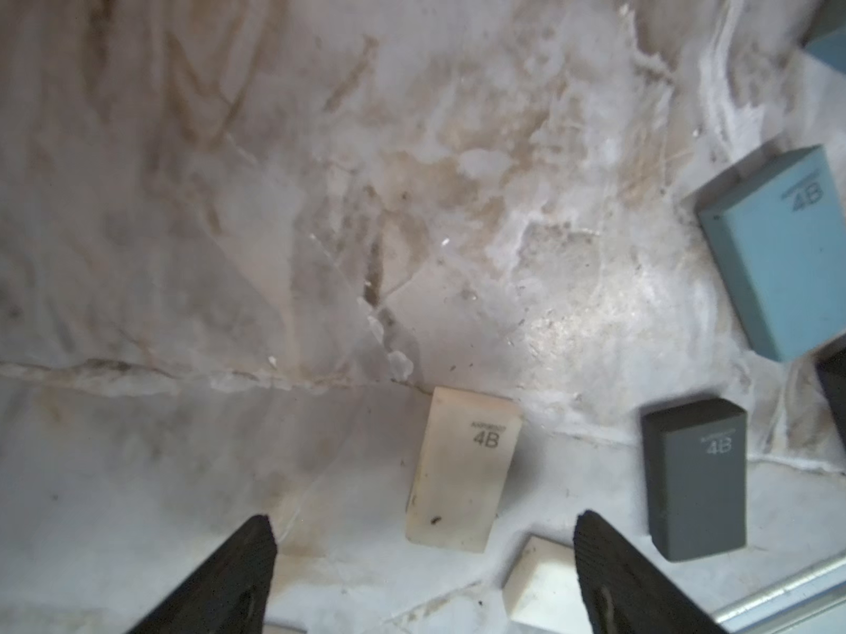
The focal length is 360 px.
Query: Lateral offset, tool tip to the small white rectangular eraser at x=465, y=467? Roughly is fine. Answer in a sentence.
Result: The lateral offset of the small white rectangular eraser at x=465, y=467 from the gripper fingertips is 11 mm right.
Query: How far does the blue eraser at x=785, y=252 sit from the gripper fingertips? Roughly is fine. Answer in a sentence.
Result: The gap from the gripper tips to the blue eraser at x=785, y=252 is around 110 mm.
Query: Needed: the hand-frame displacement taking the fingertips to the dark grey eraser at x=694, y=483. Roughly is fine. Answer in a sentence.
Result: I can touch the dark grey eraser at x=694, y=483 with my fingertips by moving 76 mm right, 7 mm up and 9 mm forward.
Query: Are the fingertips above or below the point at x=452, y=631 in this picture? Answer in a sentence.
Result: The fingertips appear above the point at x=452, y=631 in the picture.
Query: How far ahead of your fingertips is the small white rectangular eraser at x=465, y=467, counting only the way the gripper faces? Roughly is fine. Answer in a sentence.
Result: Ignoring sideways offset, the small white rectangular eraser at x=465, y=467 is ahead of the fingertips along the gripper's axis by 13 mm.
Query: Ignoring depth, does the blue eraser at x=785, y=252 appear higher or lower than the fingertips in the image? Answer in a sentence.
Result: The blue eraser at x=785, y=252 is higher in the image.
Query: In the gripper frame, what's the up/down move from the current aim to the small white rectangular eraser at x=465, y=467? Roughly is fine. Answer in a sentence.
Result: From the hand camera's perspective, the small white rectangular eraser at x=465, y=467 is offset from the gripper centerline by 9 mm up.
